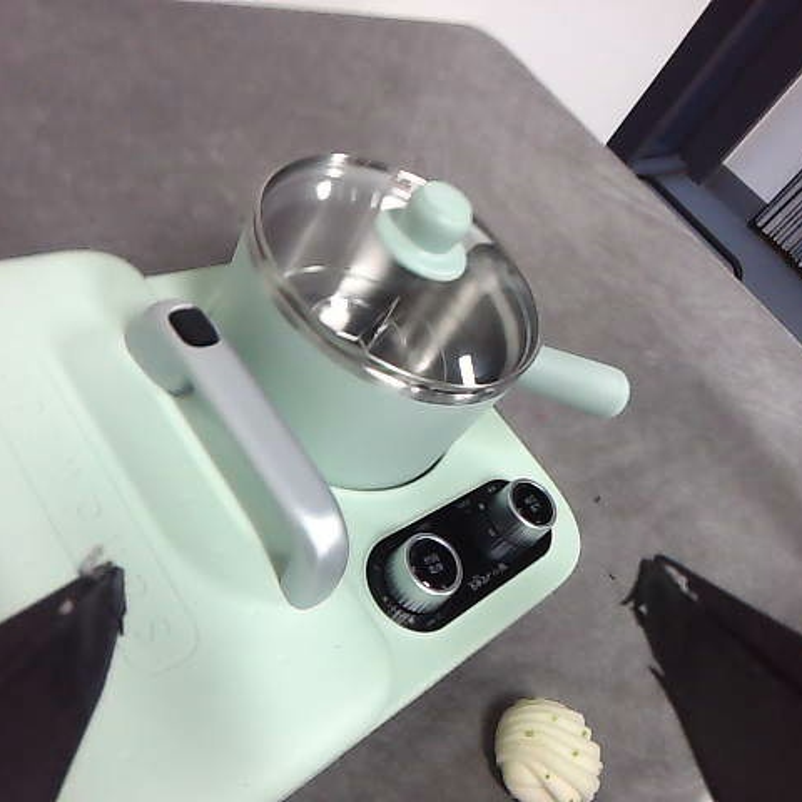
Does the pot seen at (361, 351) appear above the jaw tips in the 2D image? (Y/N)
Y
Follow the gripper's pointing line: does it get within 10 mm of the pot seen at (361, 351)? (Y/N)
N
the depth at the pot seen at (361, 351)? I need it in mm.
324 mm
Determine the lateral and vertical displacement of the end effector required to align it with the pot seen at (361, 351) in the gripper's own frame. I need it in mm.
left: 10 mm, then down: 22 mm
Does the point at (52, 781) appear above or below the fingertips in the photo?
below
